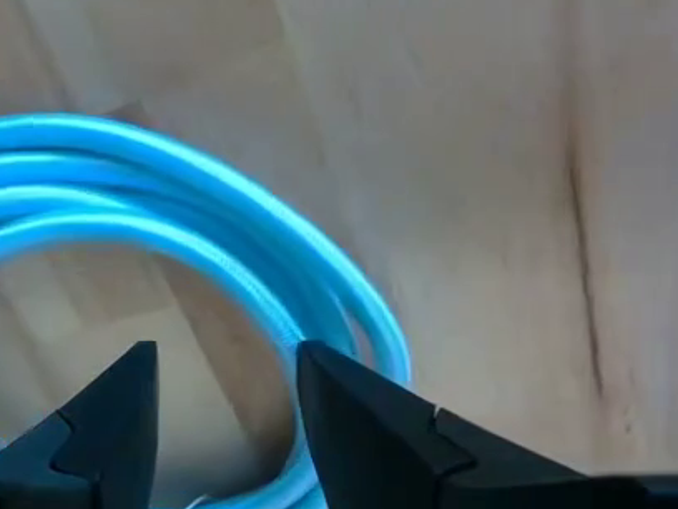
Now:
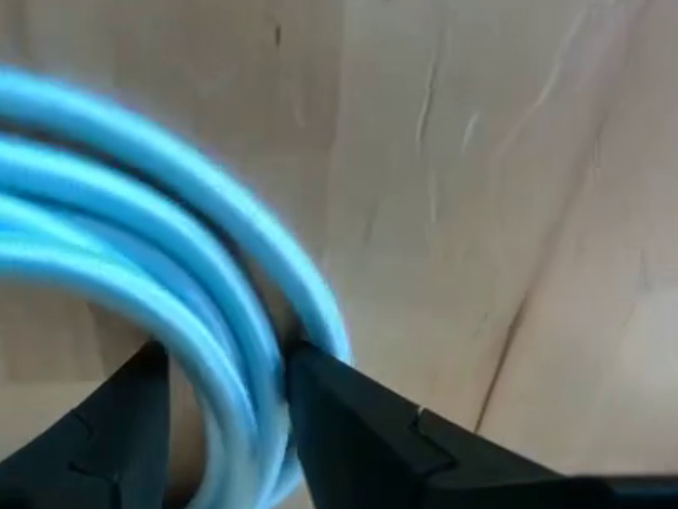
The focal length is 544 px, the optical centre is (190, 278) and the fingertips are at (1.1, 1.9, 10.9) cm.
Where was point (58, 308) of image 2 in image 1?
[129, 256]
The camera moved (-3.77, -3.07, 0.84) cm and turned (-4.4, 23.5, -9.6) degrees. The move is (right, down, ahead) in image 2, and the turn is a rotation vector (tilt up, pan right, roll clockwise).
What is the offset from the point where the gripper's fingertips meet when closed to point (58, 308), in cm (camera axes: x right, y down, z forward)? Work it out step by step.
In image 1: (129, 256)
Lens distortion: small
Corrected for the turn = (129, 256) rotated by (4.4, -23.5, 9.6) degrees = (-114, 175)
Disparity in x = -114 - 58 = -172 px
Pixels from centre = -114 - 190 = -304 px
Depth = (focal length × move right - pixels from centre × move ahead) / disparity = (544 × (-3.77) - (-304) × 0.84) / (-172) = (-2050.88 - (-255.36)) / (-172) = -1795.52 / (-172) = 10.4 cm
Right of the camera = (x - centre x) × depth / focal length = (58 - 190) × 10.4 / 544 = -2.5 cm
Down from the camera = (y - centre y) × depth / focal length = (308 - 278) × 10.4 / 544 = 0.6 cm
From the fingertips = (right, down, depth) - fingertips = (-2.5, 0.6, 10.4) - (1.1, 1.9, 10.9) = (-3.6, -1.3, -0.5) cm
Would the fingertips close on that exact spot? maybe
